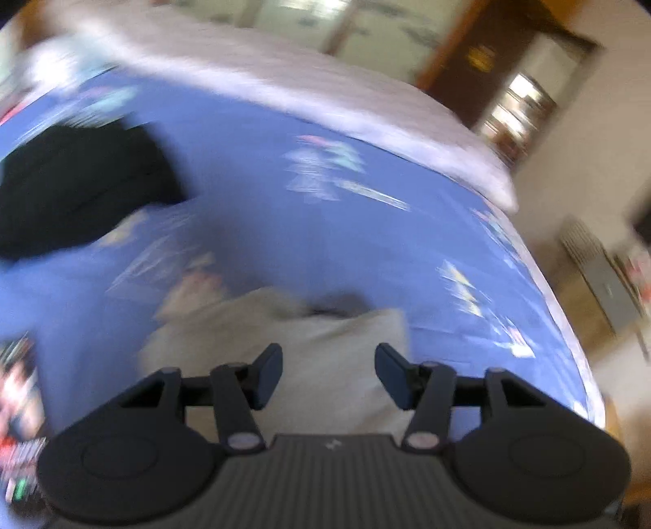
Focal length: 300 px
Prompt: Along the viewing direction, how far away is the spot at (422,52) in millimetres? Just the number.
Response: 1676

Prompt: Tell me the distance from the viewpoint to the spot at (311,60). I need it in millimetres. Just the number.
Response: 1012

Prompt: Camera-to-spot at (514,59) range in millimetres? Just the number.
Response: 1804

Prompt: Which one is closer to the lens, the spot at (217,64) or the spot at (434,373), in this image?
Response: spot at (434,373)

